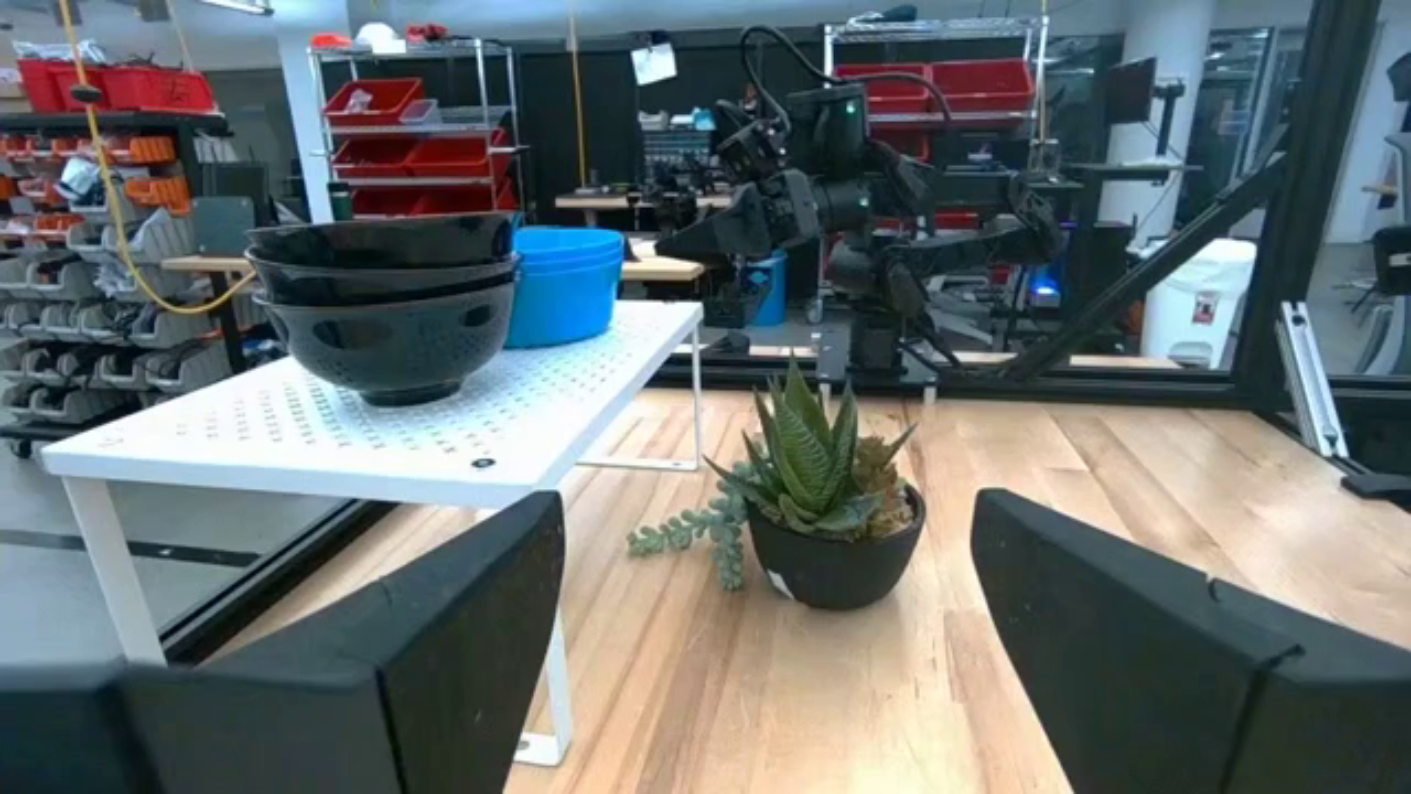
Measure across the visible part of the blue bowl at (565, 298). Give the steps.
Real size ≈ 4.4 cm
Edges: (558, 272), (570, 340)
Apparent size = √((570 - 558)² + (340 - 272)²) = 69 px
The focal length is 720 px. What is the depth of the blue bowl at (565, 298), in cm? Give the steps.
Distance from the camera = focal length · real size / apparent size = 720 · 4.4 / 69 = 45.9 cm
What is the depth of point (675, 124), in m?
4.365
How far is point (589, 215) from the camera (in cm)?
360.9
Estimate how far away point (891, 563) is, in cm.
39.4
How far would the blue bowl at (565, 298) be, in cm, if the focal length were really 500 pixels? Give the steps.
Distance from the camera = focal length · real size / apparent size = 500 · 4.4 / 69 = 31.9 cm
